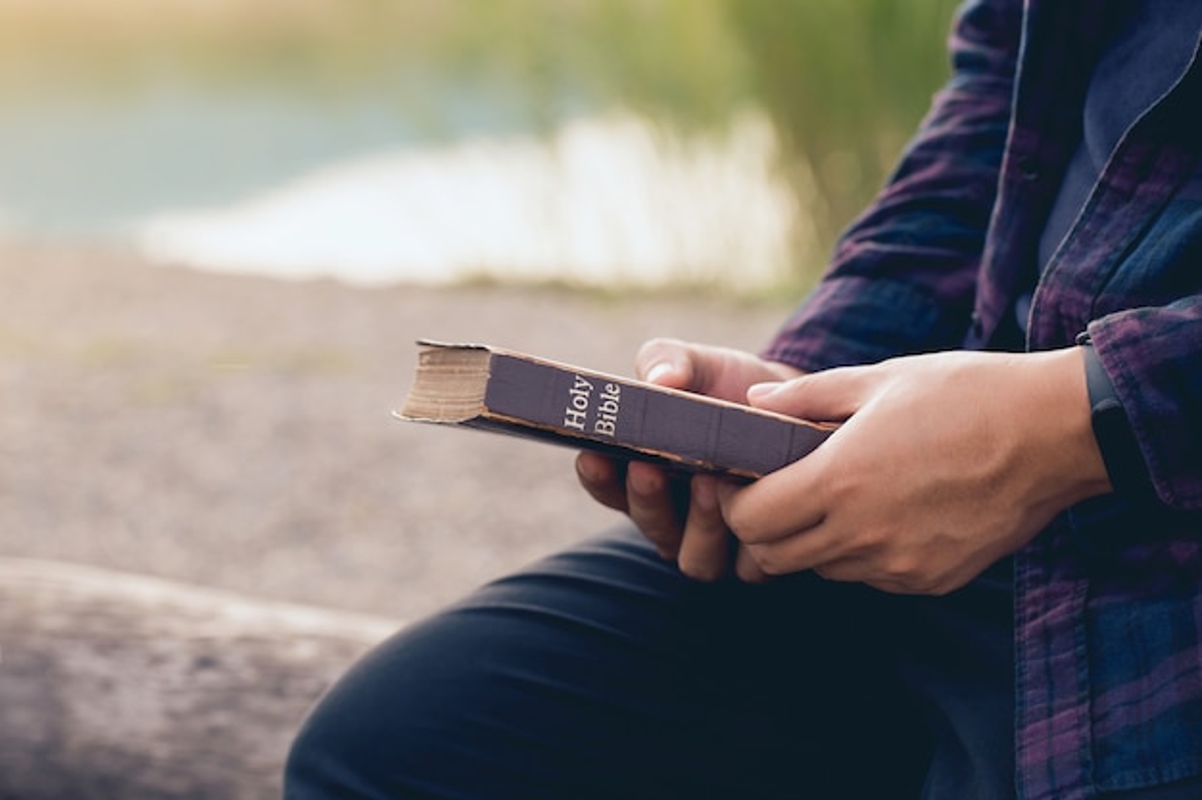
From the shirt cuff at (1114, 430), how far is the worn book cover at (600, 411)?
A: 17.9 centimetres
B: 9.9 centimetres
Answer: A: 17.9 centimetres
